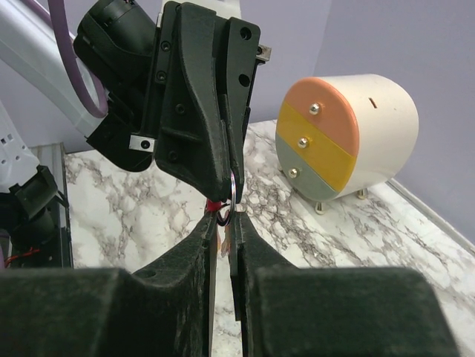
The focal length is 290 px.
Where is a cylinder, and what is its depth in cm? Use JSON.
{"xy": [346, 132], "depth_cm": 48.7}
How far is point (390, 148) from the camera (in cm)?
52.5
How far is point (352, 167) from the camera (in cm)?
49.8
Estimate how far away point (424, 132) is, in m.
0.66
